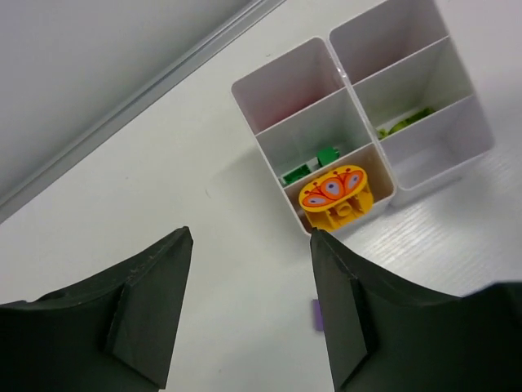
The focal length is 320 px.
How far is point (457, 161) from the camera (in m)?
0.349
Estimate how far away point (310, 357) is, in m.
0.334
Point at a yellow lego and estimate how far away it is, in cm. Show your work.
Position in the image: (338, 198)
Edge pixels: (305, 214), (367, 182)
Size in pixels = sqrt((367 - 305)^2 + (214 - 182)^2) = 70 px
Physical size ≈ 6.1 cm
Distance from the camera = focal length * physical size / size in pixels = 320 * 6.1 / 70 = 27.9 cm
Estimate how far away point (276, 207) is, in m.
0.388
